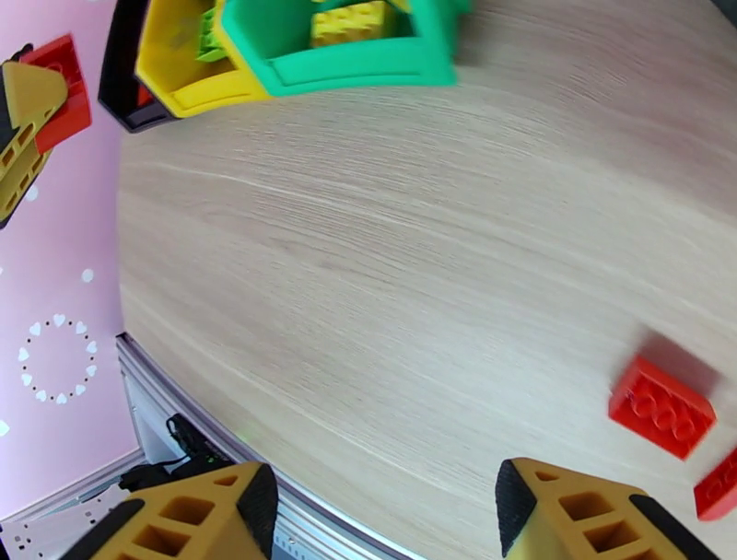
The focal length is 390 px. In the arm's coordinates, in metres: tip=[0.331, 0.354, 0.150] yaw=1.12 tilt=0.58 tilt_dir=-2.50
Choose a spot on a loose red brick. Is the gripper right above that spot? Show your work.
Loose red brick: at (661, 408)
Spot straight below the gripper: (512, 329)
Offset right in the picture ≈ 0.094 m
Offset up in the picture ≈ -0.025 m
Picture right, in the arm's axes = (cos(yaw), sin(yaw)) = (cos(1.12), sin(1.12)) = (0.436, 0.900)
Picture up, in the arm's axes = (-sin(yaw), cos(yaw)) = (-0.900, 0.436)
Move = offset right × picture right + offset up × picture up = 0.094 × (0.436, 0.900) + (-0.025) × (-0.900, 0.436) = (0.063, 0.074) m
Target = tip + move = (0.331, 0.354) + (0.063, 0.074) = (0.394, 0.428) m
Length of the move = √(0.063² + 0.074²) = 0.097 m
Lined up (within 0.02 m)? 0.097 ≥ 0.02, so no
